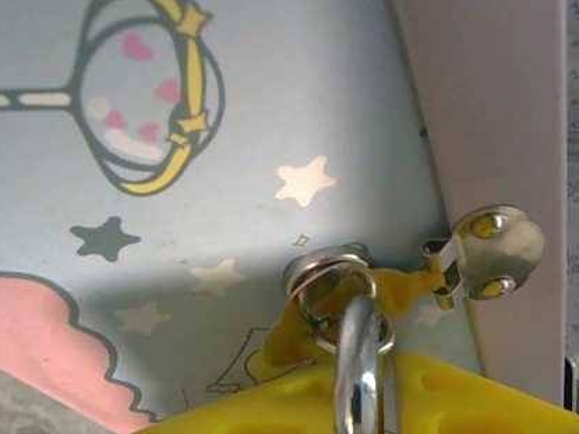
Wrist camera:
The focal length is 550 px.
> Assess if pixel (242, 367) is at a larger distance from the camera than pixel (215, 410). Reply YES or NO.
YES
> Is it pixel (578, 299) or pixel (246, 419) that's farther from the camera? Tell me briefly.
Between pixel (578, 299) and pixel (246, 419), the object deeper in the scene is pixel (578, 299).
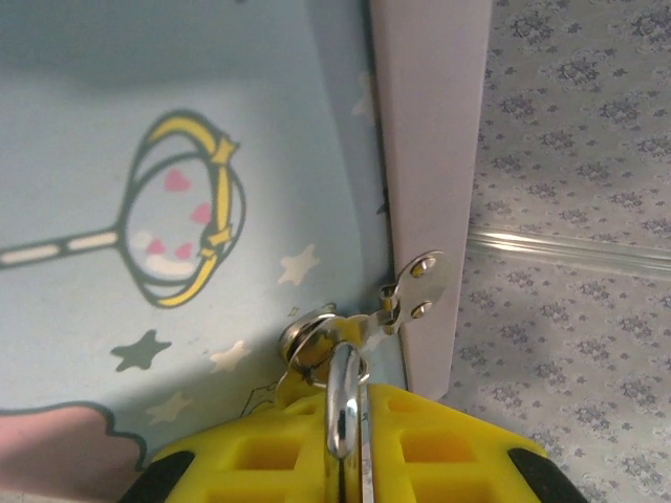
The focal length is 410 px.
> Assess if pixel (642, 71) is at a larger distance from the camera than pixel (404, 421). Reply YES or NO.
YES
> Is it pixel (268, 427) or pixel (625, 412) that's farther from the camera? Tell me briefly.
Between pixel (268, 427) and pixel (625, 412), the object deeper in the scene is pixel (625, 412).
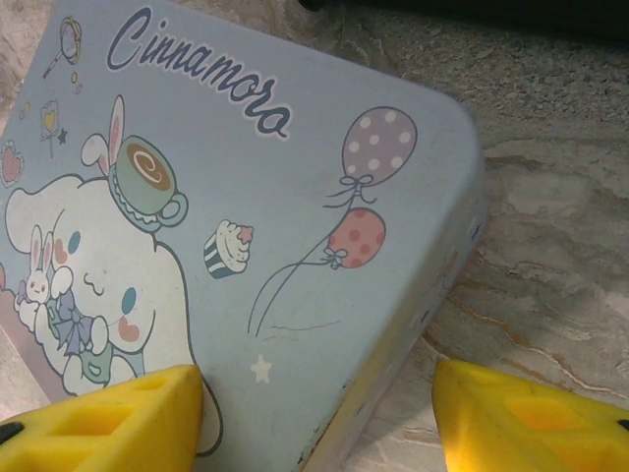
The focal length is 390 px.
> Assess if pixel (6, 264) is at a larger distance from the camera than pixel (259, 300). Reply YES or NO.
YES
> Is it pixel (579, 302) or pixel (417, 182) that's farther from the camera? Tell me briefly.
Between pixel (579, 302) and pixel (417, 182), the object deeper in the scene is pixel (579, 302).
